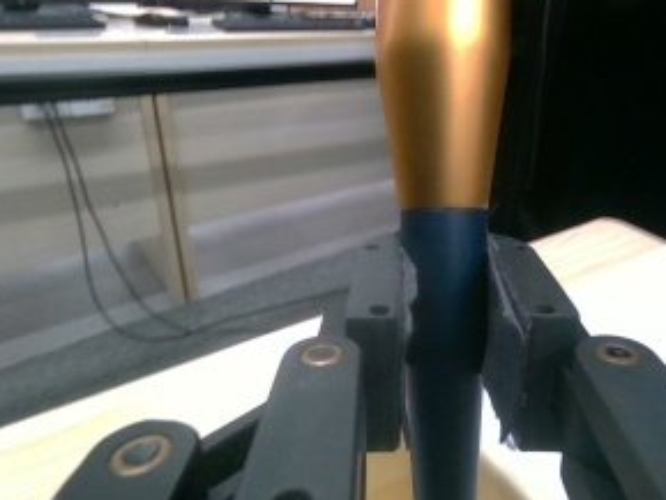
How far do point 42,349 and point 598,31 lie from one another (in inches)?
62.87

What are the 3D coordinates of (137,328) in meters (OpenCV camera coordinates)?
(-0.530, 0.215, 1.447)

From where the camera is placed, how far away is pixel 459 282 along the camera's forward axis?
82mm

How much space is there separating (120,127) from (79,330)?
575 millimetres

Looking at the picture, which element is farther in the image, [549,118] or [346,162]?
[346,162]

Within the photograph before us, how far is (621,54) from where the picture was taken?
3.547ft

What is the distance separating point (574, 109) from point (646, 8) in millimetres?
291

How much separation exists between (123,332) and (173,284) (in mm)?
183

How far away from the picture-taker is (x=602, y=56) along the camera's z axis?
1.128m

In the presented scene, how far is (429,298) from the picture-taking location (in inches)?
3.27

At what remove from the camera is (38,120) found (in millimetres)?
1119

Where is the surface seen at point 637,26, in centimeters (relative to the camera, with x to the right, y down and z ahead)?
(67.5, -49.9, 102.6)

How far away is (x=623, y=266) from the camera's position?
47.0 cm

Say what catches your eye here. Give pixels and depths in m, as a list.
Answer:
- big brush [443,141]: 0.078 m

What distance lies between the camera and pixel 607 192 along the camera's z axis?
1.200 metres

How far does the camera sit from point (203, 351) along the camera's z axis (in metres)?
1.379

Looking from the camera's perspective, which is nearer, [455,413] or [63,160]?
[455,413]

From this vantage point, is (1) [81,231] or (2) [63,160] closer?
(2) [63,160]
